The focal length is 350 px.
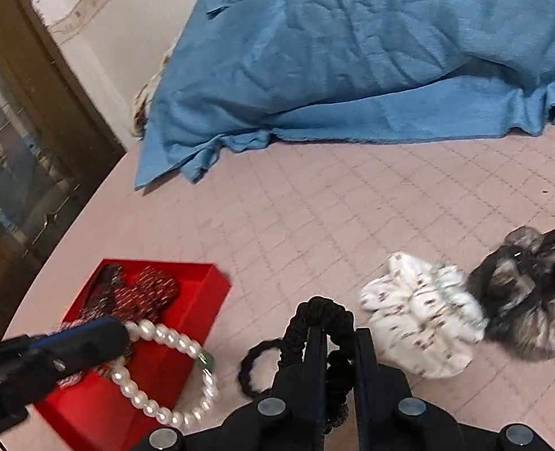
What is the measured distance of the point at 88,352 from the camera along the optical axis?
0.444ft

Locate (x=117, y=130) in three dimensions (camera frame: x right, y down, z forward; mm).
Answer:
(-636, -372, 1236)

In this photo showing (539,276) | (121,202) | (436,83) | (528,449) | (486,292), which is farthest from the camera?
(121,202)

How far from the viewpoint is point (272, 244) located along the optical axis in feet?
1.238

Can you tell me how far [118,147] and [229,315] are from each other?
1162 mm

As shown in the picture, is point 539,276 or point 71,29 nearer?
point 539,276

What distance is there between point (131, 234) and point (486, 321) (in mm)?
540

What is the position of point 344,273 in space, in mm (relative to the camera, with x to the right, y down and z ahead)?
(59, 43, 304)

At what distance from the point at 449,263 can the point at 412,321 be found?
0.071 m

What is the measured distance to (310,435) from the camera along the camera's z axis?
2.67 inches

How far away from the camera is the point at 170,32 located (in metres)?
0.917

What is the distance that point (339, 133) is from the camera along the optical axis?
479mm

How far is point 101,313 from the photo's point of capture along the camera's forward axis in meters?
0.394

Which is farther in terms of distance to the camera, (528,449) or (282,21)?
(282,21)

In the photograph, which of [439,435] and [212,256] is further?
[212,256]

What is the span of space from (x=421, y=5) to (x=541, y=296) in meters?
0.360

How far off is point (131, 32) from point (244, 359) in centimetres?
111.6

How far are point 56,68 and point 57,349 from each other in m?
1.311

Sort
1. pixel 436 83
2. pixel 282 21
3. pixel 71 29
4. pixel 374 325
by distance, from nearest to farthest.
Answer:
pixel 374 325, pixel 436 83, pixel 282 21, pixel 71 29

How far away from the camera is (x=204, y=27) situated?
27.88 inches

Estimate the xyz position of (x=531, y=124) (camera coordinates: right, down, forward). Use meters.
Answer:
(0.288, -0.125, 0.315)

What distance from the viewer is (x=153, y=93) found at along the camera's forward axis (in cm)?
75.2

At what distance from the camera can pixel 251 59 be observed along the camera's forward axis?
512 mm
